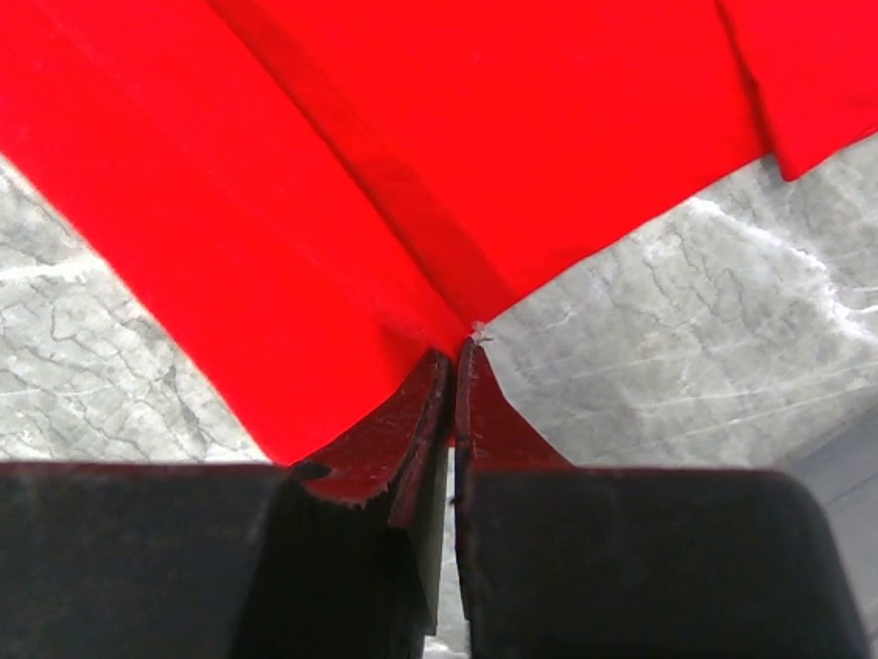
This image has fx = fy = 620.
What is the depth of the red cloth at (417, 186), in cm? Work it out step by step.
Real size ≈ 17.8 cm
Edges: (39, 186), (704, 186)
Apparent size = 704 − 39 = 665 px
Distance = focal length × real size / apparent size = 620 × 17.8 / 665 = 16.6 cm
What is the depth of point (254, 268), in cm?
16.5
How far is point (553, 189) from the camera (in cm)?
17.0
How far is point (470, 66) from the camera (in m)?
0.157
